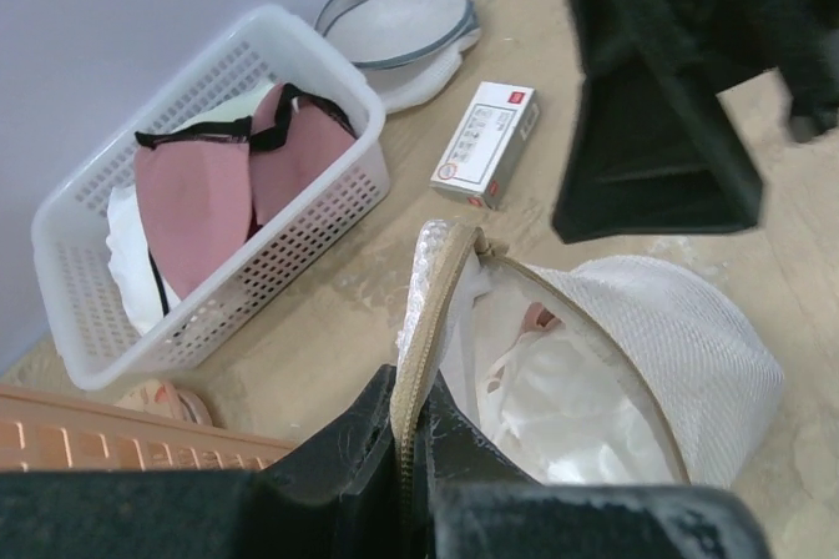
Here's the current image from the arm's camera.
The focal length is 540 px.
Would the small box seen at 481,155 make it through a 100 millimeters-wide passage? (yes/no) Yes.
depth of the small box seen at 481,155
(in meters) 0.463
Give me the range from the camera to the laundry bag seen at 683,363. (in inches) 12.0
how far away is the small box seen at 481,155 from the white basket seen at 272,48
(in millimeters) 273
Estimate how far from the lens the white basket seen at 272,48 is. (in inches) 22.2
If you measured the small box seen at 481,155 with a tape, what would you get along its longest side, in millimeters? 115
